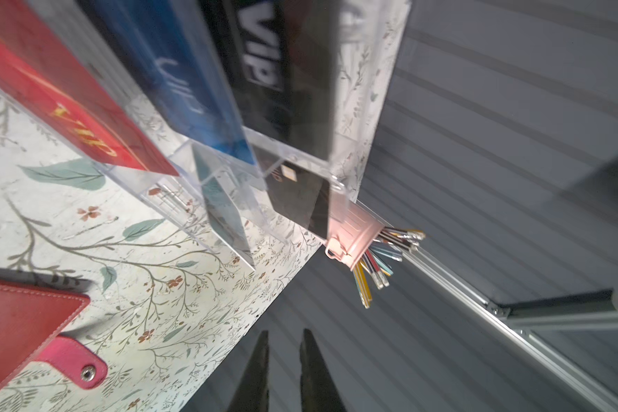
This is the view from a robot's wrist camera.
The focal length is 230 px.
[request] How far is the shiny metal snap from where the fingertips are? (Unit: cm) Return JSON.
[reply] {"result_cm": 18.6}
[request] Work out how far the gripper fingertips are from the red card holder at pixel column 9, row 319. (Unit: cm) Return JSON.
[reply] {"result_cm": 16.2}
